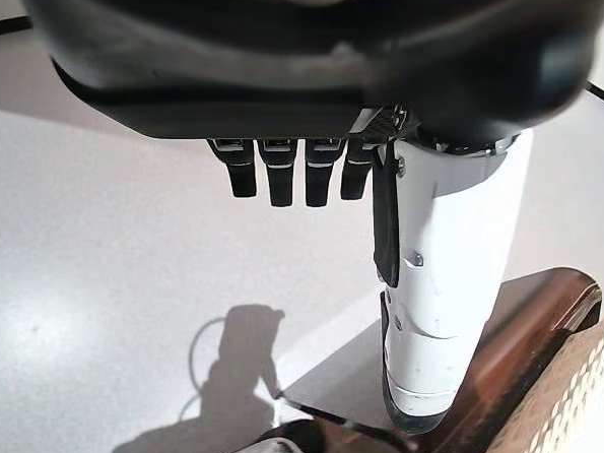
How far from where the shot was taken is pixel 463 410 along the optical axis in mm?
220

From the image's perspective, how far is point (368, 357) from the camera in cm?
54.4

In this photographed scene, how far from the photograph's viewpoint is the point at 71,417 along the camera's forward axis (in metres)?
0.462

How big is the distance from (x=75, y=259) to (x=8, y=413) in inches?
9.38

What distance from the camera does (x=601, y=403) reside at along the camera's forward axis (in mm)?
180

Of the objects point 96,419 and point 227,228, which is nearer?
point 96,419

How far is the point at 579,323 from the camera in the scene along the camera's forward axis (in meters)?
0.283

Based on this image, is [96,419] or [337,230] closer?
[96,419]

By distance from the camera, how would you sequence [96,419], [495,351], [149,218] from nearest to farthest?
[495,351] → [96,419] → [149,218]

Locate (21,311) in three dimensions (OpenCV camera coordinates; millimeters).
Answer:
(-448, 135, 527)

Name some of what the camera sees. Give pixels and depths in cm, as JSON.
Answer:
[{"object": "dark brown box", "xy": [516, 342], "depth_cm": 26.4}]

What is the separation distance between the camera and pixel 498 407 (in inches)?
8.84

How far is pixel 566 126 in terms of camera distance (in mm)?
954

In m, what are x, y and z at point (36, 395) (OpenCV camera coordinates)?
(-0.380, 0.241, 0.470)

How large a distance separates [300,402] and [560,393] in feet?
1.248

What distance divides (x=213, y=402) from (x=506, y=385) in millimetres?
402

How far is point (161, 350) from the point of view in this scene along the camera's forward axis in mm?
519

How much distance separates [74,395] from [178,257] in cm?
24.8
